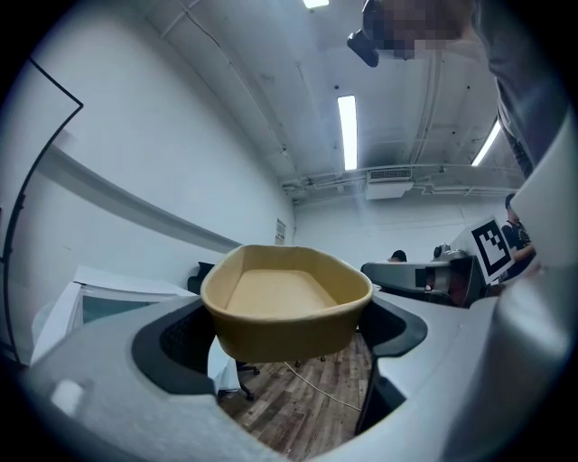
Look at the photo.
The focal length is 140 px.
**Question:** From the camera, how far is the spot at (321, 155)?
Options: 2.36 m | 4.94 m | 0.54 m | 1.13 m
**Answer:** 2.36 m

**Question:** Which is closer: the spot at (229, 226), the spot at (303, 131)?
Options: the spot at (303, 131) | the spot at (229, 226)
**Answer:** the spot at (229, 226)

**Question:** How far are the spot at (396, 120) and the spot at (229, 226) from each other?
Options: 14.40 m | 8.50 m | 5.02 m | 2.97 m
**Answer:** 2.97 m

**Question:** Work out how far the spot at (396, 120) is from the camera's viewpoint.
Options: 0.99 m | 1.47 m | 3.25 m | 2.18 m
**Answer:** 1.47 m

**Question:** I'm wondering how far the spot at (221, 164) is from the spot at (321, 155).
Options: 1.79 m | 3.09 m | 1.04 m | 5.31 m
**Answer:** 1.79 m

